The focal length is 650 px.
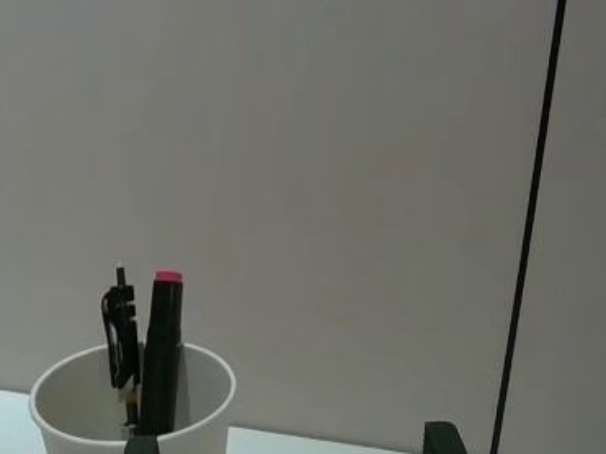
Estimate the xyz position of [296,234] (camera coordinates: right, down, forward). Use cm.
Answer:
(-0.4, 0.5, 38.7)

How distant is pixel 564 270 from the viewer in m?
0.358

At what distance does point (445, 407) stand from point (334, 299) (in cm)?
9.8

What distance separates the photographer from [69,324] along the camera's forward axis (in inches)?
17.54

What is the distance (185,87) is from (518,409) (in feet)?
0.908

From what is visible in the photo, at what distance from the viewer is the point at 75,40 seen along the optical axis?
1.244 feet

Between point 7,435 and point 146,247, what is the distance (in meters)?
0.158

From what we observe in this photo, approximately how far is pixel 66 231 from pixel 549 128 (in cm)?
30.1

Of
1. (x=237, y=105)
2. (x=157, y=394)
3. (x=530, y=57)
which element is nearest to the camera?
(x=157, y=394)

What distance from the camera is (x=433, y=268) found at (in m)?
0.375

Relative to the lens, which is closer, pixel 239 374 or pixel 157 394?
pixel 157 394

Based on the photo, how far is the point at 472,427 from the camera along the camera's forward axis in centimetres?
40.0

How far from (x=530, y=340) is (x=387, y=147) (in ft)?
0.458

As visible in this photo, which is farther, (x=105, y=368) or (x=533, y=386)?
(x=533, y=386)

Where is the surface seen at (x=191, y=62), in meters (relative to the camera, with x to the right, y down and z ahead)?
(-0.063, -0.093, 0.368)

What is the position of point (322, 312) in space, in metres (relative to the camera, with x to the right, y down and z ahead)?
(0.012, 0.054, 0.400)

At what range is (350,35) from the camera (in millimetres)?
344

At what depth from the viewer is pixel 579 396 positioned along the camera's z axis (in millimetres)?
379

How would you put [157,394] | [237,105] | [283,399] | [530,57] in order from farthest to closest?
[283,399] → [237,105] → [530,57] → [157,394]

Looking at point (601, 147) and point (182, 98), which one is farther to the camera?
point (182, 98)

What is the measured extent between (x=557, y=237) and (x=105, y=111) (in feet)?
0.889

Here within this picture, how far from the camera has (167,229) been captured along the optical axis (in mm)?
405

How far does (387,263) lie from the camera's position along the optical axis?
0.380 m
